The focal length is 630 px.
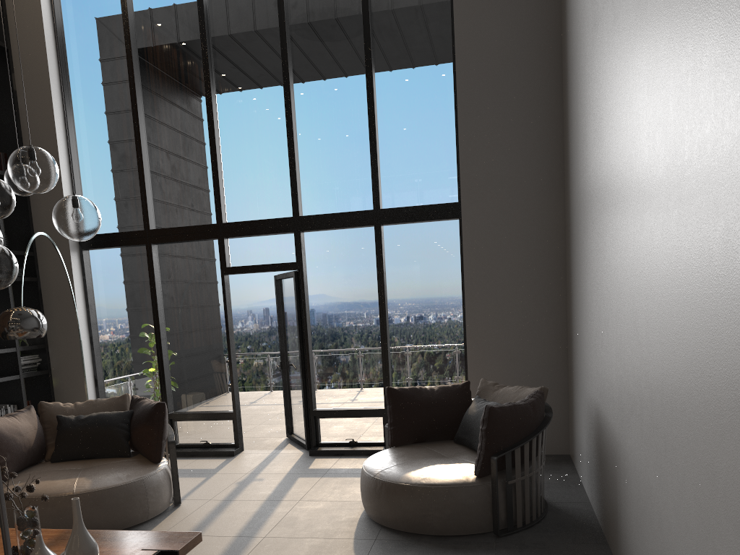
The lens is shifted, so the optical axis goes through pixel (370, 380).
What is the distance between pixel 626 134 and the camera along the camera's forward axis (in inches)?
120

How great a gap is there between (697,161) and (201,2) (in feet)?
20.1

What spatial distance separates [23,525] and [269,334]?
72.4 feet

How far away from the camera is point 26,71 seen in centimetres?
678

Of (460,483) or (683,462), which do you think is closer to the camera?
(683,462)

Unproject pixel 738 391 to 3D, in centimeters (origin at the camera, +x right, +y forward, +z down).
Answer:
(100, 171, 3)

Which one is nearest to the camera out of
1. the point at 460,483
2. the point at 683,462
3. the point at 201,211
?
the point at 683,462

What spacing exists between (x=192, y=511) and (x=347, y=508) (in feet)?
4.20

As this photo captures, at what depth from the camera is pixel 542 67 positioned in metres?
5.77

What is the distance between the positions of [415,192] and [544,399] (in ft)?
9.31

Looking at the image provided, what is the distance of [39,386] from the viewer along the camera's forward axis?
7.23 meters

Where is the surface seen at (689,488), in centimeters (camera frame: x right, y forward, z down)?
(111, 219, 38)

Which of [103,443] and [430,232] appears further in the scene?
[430,232]

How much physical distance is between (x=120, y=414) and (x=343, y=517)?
7.23ft

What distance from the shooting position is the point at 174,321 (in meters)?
7.13

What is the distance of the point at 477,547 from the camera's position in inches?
160

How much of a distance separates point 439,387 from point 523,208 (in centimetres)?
198

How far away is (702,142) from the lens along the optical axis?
194cm

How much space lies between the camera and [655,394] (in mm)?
2647

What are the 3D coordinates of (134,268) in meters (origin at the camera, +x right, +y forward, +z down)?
(-2.65, 7.13, -1.26)

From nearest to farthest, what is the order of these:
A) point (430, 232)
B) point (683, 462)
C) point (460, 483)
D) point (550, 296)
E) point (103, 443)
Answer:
point (683, 462) < point (460, 483) < point (103, 443) < point (550, 296) < point (430, 232)

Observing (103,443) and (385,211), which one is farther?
(385,211)

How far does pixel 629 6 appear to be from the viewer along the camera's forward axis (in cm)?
290
